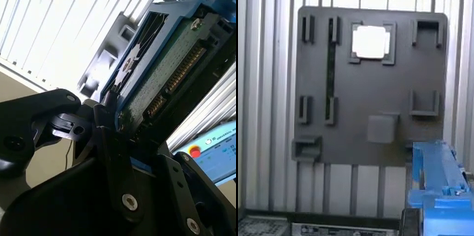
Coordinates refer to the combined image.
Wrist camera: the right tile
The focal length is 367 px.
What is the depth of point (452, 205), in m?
0.125
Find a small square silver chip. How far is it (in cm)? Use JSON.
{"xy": [371, 42], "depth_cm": 48.9}
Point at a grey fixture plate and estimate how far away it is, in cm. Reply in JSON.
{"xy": [371, 95], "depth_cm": 50.5}
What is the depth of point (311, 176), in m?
0.515
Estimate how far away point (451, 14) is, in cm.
51.1
